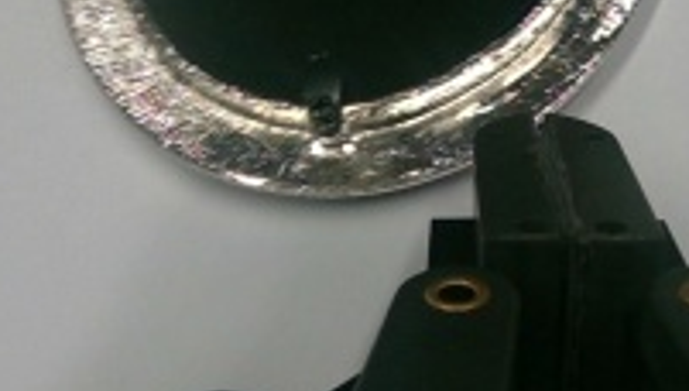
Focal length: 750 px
The camera's distance to the round silver-rimmed foil plate @ [279, 138] comes out to thirteen centimetres.
The surface at [344, 334] is at a depth of twelve centimetres.
Along the camera's viewing axis, the surface at [317, 87] is fourteen centimetres out.
In this image, the depth of the surface at [656, 8] is roughly thirteen centimetres.
Between the surface at [509, 18] and the surface at [622, 344], the greater distance from the camera belongs to the surface at [509, 18].
The range from the camera to the surface at [495, 324] is seven centimetres.
The depth of the surface at [128, 152] is fourteen centimetres.
